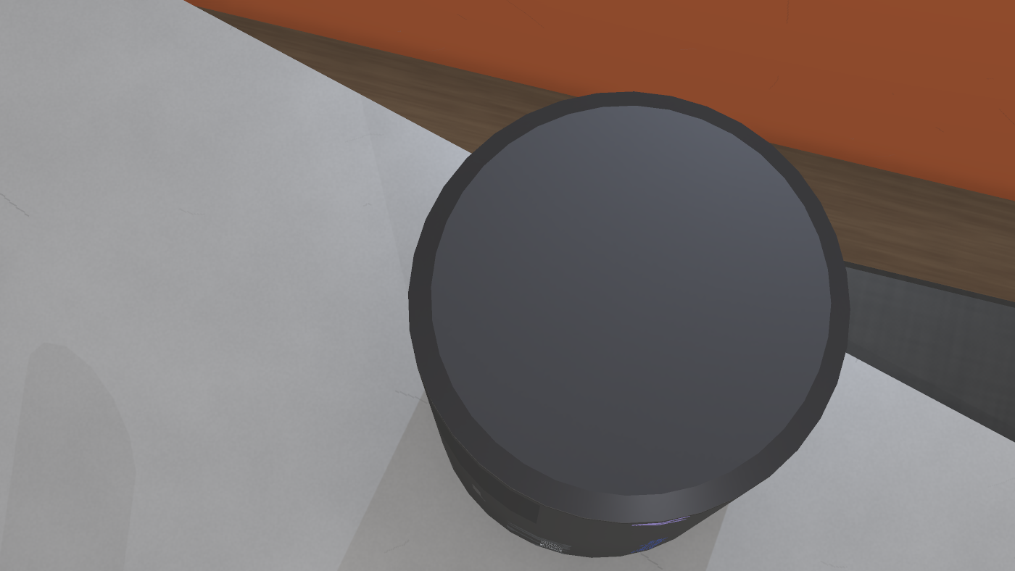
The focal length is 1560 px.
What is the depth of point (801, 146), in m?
1.226
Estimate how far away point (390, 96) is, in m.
1.245
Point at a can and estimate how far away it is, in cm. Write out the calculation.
Pixel: (624, 319)
Endpoints: (501, 129), (740, 495)
Size in pixels = √((740 - 501)² + (495 - 129)²) = 437 px
Physical size ≈ 7.3 cm
Depth = focal length × physical size / size in pixels = 1560 × 7.3 / 437 = 26.1 cm
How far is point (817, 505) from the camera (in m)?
0.359
